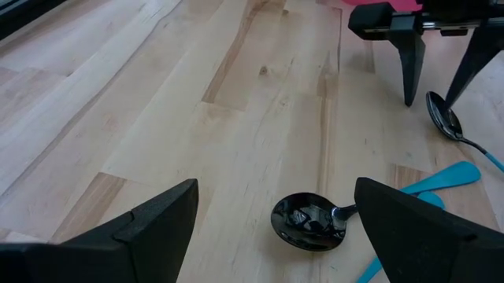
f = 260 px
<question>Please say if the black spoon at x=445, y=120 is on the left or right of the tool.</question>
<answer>Right</answer>
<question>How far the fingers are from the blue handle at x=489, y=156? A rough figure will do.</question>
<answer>9in</answer>
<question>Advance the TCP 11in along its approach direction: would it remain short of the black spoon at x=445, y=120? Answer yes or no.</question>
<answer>No</answer>
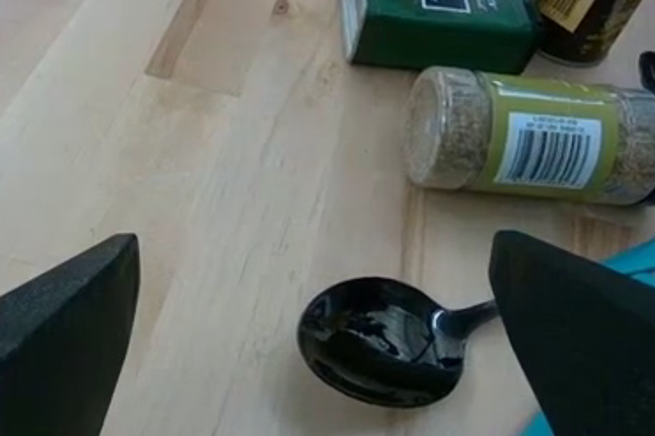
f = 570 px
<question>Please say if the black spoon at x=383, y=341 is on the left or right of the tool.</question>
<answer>Right</answer>
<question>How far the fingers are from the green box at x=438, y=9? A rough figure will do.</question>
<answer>7in</answer>
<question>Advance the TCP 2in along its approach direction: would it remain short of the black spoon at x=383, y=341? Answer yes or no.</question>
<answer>No</answer>
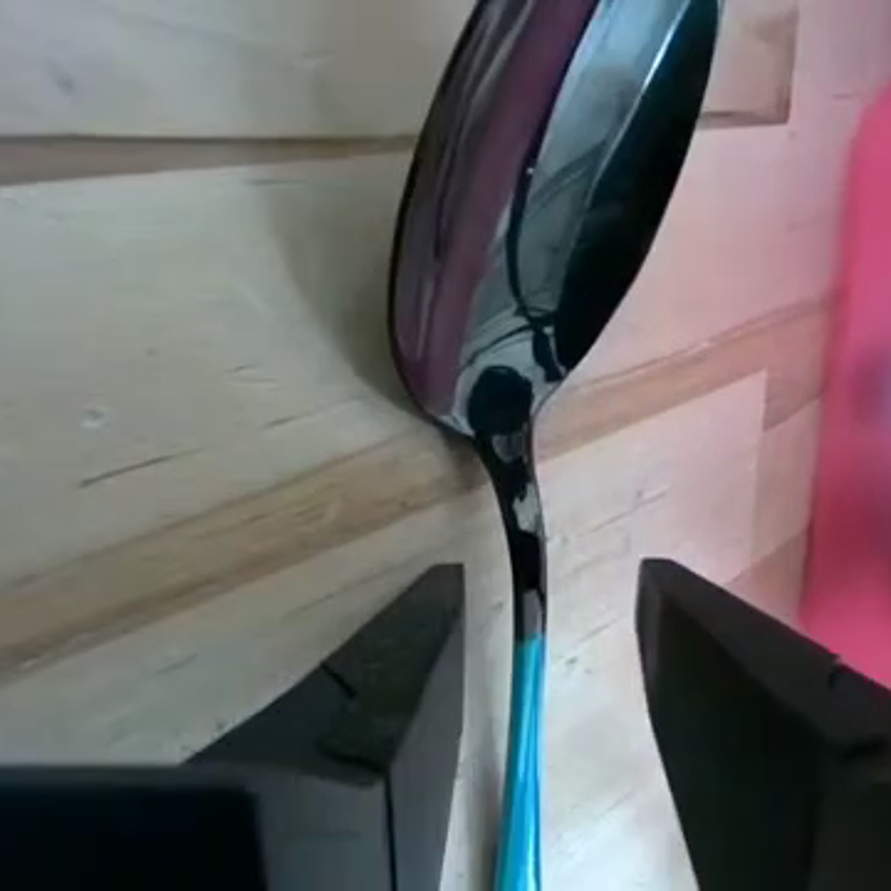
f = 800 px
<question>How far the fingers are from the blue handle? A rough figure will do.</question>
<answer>1in</answer>
